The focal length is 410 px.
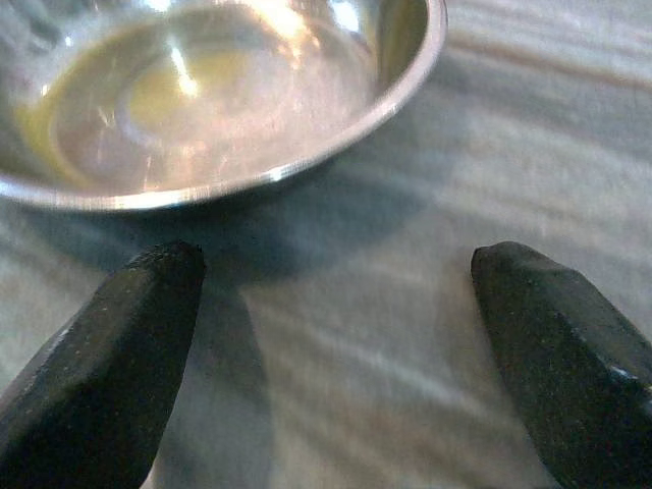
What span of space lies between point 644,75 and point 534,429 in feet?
0.450

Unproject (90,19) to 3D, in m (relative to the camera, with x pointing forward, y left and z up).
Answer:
(0.157, 0.089, 0.083)

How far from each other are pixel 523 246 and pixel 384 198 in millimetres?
41

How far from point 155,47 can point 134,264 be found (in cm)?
12.2

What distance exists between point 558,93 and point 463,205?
6.3cm

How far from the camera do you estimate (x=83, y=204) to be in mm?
85

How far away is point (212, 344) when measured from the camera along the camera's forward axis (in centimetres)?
9.9

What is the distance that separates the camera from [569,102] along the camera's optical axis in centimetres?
13.8

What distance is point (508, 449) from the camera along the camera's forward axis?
8.1 centimetres

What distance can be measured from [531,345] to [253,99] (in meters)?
0.118

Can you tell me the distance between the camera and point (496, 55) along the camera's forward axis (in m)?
0.155

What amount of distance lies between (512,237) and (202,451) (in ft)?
0.301

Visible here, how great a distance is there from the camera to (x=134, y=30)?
0.164 m

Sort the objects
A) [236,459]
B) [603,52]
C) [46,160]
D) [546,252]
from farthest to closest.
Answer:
[603,52], [46,160], [546,252], [236,459]

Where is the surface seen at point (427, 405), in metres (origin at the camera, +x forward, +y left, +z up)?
(0.088, -0.022, -0.036)

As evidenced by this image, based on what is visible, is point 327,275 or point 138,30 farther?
point 138,30

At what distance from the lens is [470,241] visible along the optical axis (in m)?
0.110

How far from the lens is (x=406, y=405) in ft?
0.290

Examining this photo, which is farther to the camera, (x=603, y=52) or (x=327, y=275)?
(x=603, y=52)

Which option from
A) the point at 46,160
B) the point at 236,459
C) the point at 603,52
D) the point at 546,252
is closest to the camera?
the point at 236,459

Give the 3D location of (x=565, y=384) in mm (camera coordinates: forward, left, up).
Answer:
(64, -38, -23)

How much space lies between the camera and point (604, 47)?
0.154 metres
